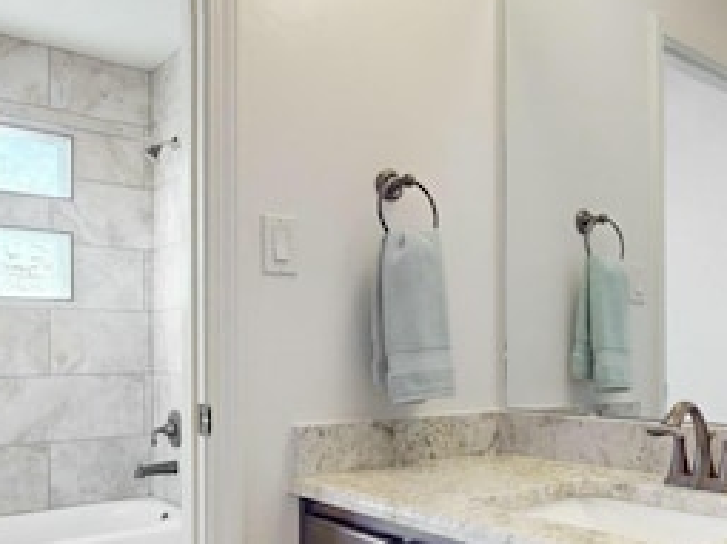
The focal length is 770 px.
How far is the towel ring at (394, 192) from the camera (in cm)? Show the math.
Endpoints: (374, 208), (439, 208)
True span: about 14.3 cm
Span in the image = 439 - 374 = 65 px
Depth = focal length * true span / span in the image = 770 * 14.3 / 65 = 169.4 cm
